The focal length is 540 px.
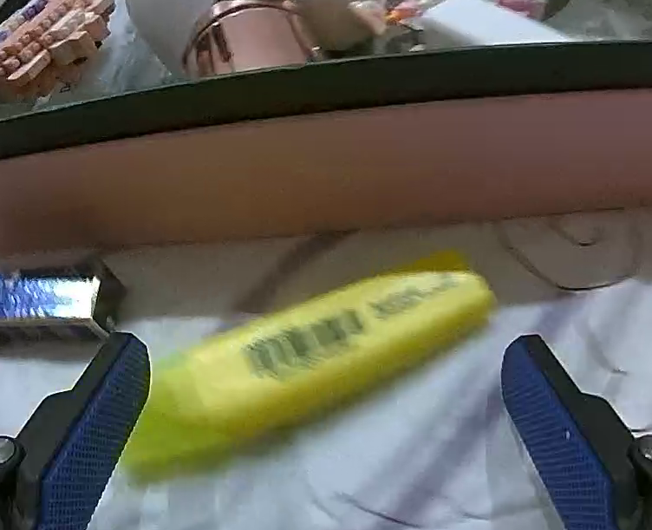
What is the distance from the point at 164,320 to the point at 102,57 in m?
0.096

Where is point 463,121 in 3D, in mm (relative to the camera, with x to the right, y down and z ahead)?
(32, -33, 119)

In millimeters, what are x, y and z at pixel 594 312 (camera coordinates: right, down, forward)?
(70, 14, 128)

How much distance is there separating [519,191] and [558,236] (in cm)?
1.9

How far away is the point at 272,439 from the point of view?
0.126 metres

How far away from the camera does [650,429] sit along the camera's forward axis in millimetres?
109

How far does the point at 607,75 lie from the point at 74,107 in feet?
0.429

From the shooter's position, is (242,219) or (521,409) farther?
(242,219)

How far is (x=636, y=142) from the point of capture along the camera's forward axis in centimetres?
12.1

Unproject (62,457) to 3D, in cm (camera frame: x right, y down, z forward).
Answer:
(-4.2, 3.2, 7.5)

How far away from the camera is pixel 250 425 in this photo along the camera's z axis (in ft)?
0.396

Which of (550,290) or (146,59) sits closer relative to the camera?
(550,290)

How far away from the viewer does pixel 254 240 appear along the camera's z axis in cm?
16.0

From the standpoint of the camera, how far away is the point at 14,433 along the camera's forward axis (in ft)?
0.440

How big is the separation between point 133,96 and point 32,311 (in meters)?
0.074

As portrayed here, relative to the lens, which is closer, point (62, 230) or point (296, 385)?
point (296, 385)

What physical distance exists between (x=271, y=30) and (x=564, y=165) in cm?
9.4

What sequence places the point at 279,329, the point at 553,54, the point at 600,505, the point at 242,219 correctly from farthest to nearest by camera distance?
the point at 242,219 > the point at 279,329 > the point at 553,54 > the point at 600,505

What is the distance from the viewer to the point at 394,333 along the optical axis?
0.413 ft

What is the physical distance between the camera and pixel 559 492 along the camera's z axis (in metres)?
0.085

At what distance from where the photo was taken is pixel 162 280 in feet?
0.517

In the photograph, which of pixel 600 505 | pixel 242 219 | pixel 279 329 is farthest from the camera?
pixel 242 219

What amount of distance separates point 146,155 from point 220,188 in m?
0.022
